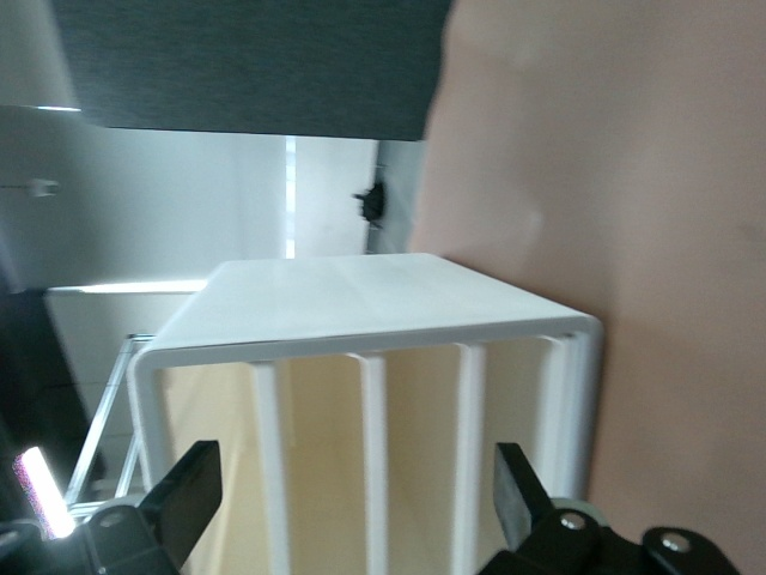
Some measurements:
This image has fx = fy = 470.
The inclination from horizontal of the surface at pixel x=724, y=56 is 0°.
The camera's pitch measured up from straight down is 78°.
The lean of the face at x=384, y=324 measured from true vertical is 2°.
